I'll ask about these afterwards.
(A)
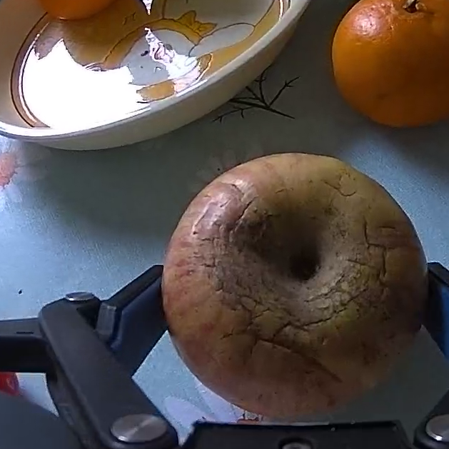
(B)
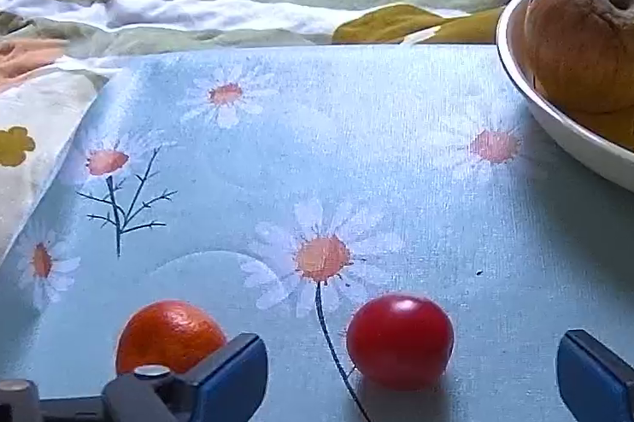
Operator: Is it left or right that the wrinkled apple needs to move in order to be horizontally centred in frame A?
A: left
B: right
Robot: A
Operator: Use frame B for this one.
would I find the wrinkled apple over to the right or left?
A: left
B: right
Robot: B
